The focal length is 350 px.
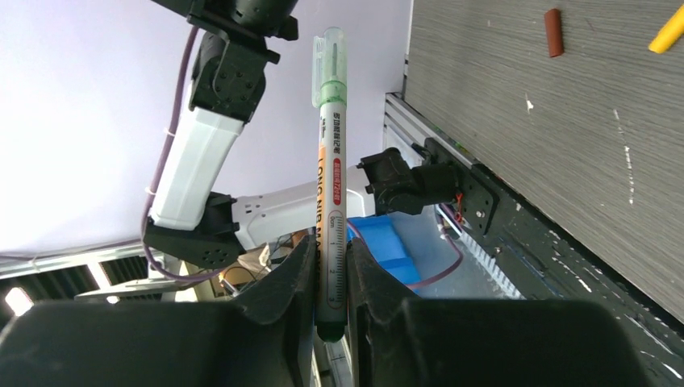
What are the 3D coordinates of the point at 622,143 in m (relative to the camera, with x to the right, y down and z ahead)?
(0.237, -0.046, 0.287)

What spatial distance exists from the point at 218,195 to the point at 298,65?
0.341m

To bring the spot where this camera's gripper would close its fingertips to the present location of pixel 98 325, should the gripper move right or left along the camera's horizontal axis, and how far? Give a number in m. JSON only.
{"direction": "left", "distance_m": 0.019}

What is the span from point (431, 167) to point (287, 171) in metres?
0.389

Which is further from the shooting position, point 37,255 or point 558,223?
point 37,255

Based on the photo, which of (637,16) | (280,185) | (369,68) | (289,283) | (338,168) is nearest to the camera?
(289,283)

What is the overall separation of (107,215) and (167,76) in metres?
0.346

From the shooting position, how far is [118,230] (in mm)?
790

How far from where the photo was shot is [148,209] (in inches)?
16.82

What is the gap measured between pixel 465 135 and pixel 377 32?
1.066ft

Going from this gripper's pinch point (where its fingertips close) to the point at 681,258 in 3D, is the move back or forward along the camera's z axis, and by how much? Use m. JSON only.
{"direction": "forward", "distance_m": 0.108}

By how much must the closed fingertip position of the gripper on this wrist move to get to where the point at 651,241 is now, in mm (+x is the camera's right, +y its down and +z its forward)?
(254, 17, 127)

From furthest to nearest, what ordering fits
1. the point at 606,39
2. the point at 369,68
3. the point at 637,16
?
the point at 369,68
the point at 606,39
the point at 637,16

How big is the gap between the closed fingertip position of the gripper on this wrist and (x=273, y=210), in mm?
334

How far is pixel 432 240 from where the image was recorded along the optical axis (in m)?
0.661

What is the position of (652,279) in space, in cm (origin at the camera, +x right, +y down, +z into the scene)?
(25.5, 6.6, 28.0)

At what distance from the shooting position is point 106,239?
793 mm

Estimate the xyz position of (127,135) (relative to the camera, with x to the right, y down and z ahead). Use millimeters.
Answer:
(-416, -125, 685)

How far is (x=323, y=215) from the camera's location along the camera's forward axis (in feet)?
0.420

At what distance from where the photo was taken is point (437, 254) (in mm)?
649

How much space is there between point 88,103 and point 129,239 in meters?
0.322

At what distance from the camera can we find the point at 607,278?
318mm

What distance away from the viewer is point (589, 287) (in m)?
0.339

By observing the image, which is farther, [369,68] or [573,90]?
[369,68]

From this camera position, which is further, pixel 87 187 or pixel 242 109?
pixel 87 187

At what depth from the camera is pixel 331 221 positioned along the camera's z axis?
127 mm

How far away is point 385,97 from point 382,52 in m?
0.099
